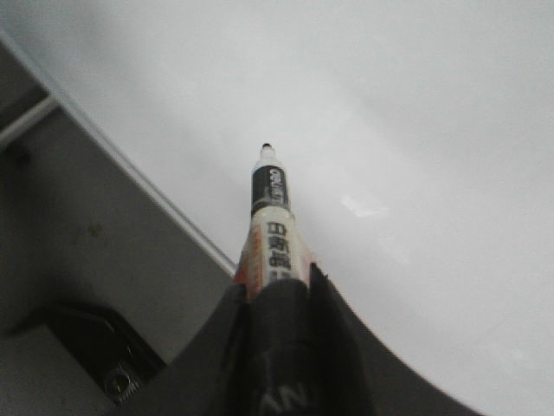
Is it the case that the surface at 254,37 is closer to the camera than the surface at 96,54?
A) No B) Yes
B)
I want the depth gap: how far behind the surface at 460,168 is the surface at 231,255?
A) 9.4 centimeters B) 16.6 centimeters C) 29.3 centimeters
B)
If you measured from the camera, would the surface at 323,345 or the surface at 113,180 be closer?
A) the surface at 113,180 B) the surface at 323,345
B)
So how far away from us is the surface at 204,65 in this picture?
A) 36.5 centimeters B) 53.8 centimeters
A)
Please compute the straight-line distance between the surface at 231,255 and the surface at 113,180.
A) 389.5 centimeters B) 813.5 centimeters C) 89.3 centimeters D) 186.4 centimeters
C)
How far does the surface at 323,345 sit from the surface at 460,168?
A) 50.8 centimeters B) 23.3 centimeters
B)
